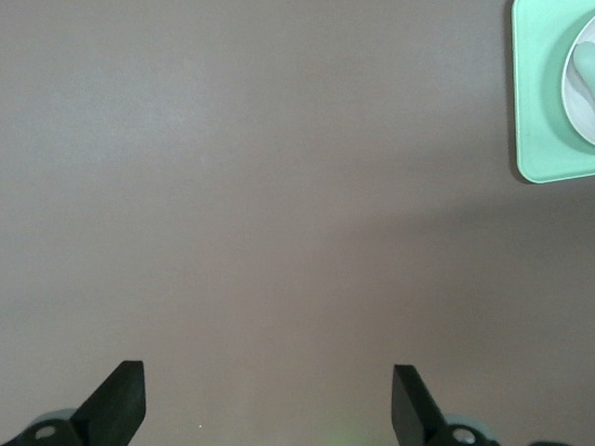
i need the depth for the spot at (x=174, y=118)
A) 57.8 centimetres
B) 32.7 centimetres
A)
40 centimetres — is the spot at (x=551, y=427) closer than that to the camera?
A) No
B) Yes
A)
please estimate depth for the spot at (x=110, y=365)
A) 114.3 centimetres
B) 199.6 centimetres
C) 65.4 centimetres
C)
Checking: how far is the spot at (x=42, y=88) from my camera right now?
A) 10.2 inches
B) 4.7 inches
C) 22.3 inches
C)
